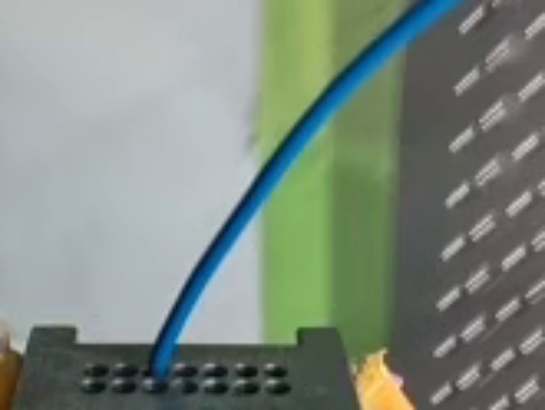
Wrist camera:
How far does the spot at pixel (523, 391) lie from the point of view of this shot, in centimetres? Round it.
About 36 cm.

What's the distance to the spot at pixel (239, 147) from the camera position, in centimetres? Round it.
About 37 cm.

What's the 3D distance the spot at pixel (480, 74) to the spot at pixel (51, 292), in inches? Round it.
About 8 in.

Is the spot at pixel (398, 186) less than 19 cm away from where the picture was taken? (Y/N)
N.

